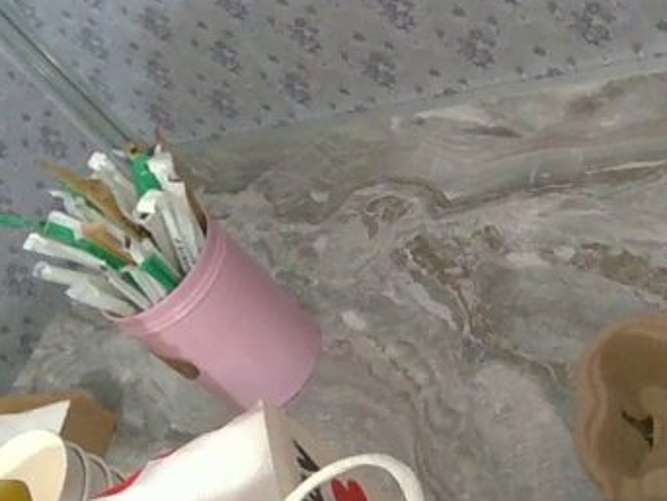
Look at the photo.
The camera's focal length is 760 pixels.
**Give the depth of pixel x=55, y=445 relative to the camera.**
about 43.9 centimeters

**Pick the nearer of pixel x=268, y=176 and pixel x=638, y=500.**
pixel x=638, y=500

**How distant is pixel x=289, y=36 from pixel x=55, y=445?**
about 52.3 centimeters

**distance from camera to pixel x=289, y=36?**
about 81.9 centimeters

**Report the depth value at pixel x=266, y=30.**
about 82.2 centimeters

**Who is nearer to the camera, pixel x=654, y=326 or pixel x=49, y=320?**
pixel x=654, y=326

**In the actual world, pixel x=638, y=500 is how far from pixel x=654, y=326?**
about 9.5 centimeters

